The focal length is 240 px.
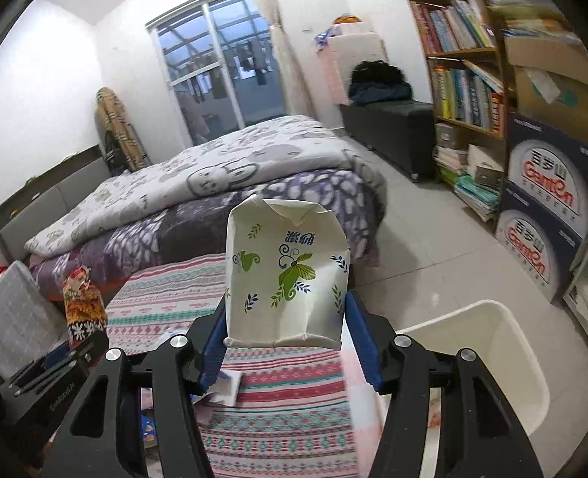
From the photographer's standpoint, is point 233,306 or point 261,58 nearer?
point 233,306

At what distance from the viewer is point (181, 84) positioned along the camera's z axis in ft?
6.543

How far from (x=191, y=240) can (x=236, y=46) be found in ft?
8.000

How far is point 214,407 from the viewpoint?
0.783 ft

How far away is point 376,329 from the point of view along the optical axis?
0.080 m

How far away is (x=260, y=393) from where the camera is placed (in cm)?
24.9

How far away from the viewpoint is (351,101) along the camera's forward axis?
5.035ft

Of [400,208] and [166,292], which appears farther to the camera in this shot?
[400,208]

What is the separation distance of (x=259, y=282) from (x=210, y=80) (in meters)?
2.746

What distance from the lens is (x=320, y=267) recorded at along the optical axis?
10.3 centimetres

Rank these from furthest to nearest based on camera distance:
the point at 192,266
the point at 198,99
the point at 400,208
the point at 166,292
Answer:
the point at 198,99 > the point at 400,208 > the point at 192,266 > the point at 166,292

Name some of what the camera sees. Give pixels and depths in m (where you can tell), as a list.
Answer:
- crumpled white paper cup (285, 271): 0.098 m
- white plastic bin (521, 355)
- snack bag (83, 306)
- bookshelf (464, 84): 0.599 m

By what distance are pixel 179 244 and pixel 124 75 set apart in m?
2.883

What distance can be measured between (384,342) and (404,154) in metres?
1.264

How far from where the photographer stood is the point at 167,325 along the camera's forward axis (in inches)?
14.56

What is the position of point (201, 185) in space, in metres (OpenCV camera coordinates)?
(-0.252, -0.147, 0.596)

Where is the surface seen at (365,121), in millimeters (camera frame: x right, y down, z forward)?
(527, -870, 1530)

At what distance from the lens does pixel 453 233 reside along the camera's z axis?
75.4 centimetres
